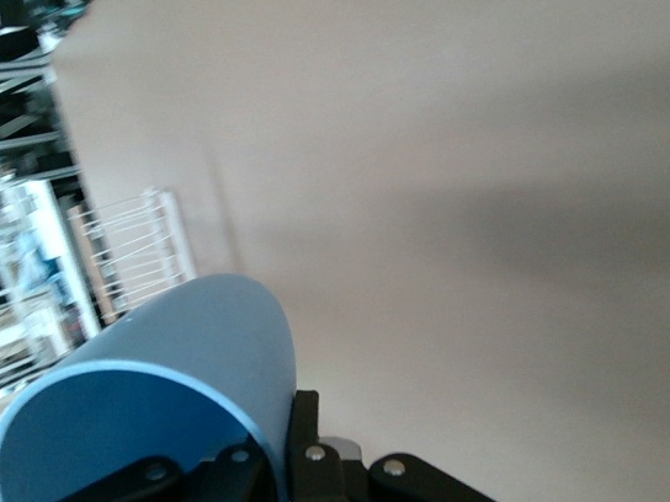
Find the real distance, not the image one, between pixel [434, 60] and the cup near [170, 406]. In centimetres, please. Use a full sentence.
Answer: distance from pixel [434, 60] to the cup near [170, 406] is roughly 35.6 centimetres
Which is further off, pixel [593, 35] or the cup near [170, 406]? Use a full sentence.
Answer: Seen from the camera, of pixel [593, 35] and the cup near [170, 406] the further one is pixel [593, 35].
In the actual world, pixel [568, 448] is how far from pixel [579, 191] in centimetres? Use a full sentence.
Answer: The direct distance between pixel [568, 448] and pixel [579, 191] works out to 24.2 centimetres.
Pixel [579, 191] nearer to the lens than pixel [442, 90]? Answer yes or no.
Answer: Yes
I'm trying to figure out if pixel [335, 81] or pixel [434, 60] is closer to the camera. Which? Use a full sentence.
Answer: For pixel [335, 81] versus pixel [434, 60], closer to the camera is pixel [434, 60].
